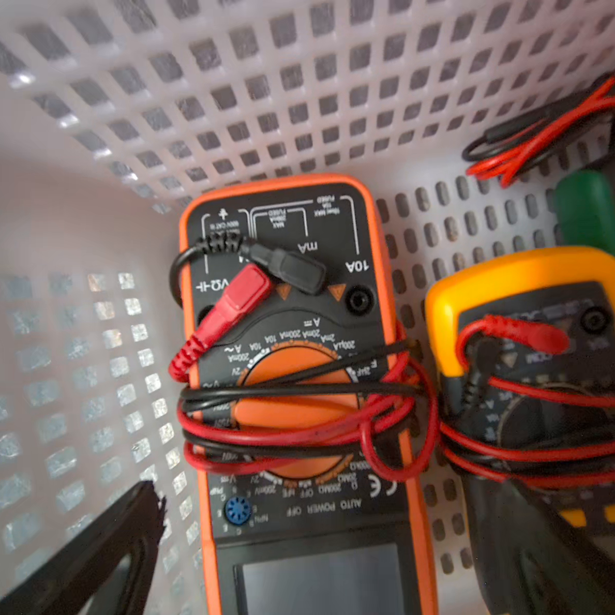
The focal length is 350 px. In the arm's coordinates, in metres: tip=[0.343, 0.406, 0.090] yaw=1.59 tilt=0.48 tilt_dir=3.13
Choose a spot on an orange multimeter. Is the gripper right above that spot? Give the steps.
Orange multimeter: pixel (288, 362)
Where the gripper would land: (324, 468)
Offset right in the picture ≈ -0.012 m
Offset up in the picture ≈ 0.033 m
Picture right, in the arm's axes = (cos(yaw), sin(yaw)) = (cos(1.59), sin(1.59)) = (-0.019, 1.000)
Picture up, in the arm's axes = (-sin(yaw), cos(yaw)) = (-1.000, -0.019)
Move = offset right * picture right + offset up * picture up = -0.012 * (-0.019, 1.000) + 0.033 * (-1.000, -0.019) = (-0.033, -0.013) m
Goal = tip + move = (0.343, 0.406) + (-0.033, -0.013) = (0.310, 0.393) m
Length of the move = sqrt((-0.033)^2 + (-0.013)^2) = 0.035 m
Lined up (within 0.02 m)? 0.035 >= 0.02, so no
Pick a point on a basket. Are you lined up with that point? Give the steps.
Basket: pixel (209, 80)
Where the gripper would land: (324, 468)
Offset right in the picture ≈ -0.033 m
Offset up in the picture ≈ 0.109 m
Picture right, in the arm's axes = (cos(yaw), sin(yaw)) = (cos(1.59), sin(1.59)) = (-0.019, 1.000)
Picture up, in the arm's axes = (-sin(yaw), cos(yaw)) = (-1.000, -0.019)
Move = offset right * picture right + offset up * picture up = -0.033 * (-0.019, 1.000) + 0.109 * (-1.000, -0.019) = (-0.108, -0.035) m
Goal = tip + move = (0.343, 0.406) + (-0.108, -0.035) = (0.235, 0.371) m
Length of the move = sqrt((-0.108)^2 + (-0.035)^2) = 0.114 m
Lined up (within 0.02 m)? 0.114 >= 0.02, so no
